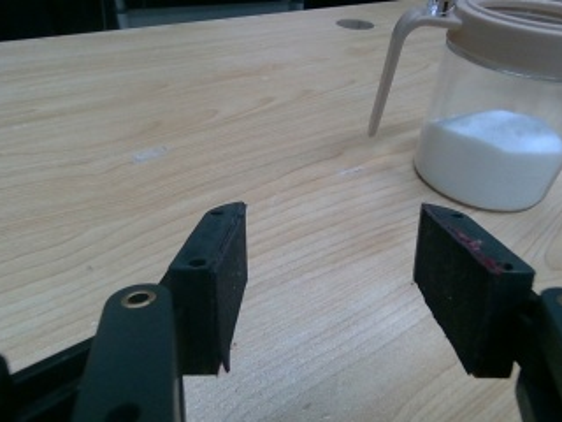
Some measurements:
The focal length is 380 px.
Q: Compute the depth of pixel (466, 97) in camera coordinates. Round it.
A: Seen from the camera, pixel (466, 97) lies at a depth of 18cm.
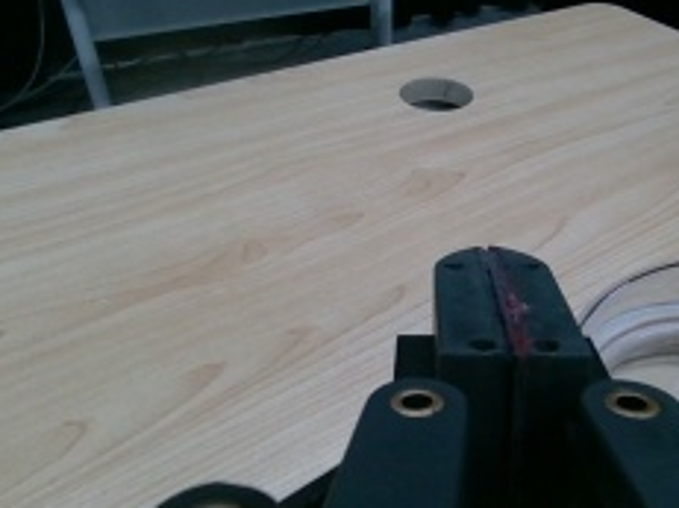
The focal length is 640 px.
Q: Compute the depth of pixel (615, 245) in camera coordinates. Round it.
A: Seen from the camera, pixel (615, 245) lies at a depth of 30cm.
